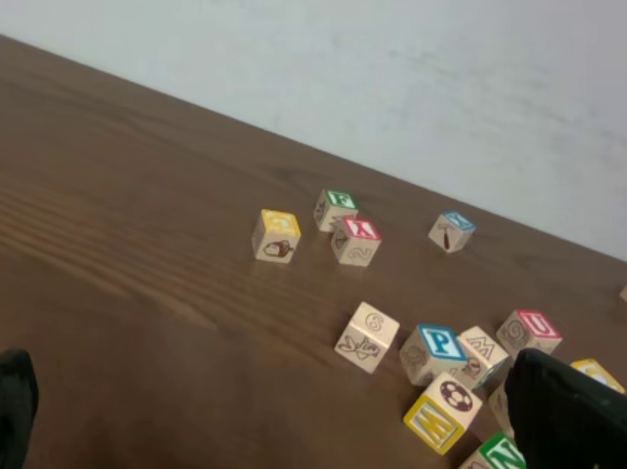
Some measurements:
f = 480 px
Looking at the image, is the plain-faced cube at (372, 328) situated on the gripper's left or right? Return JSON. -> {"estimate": "right"}
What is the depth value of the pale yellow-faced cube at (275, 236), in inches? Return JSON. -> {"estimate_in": 15.2}
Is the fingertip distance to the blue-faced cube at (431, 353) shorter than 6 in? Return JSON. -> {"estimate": false}
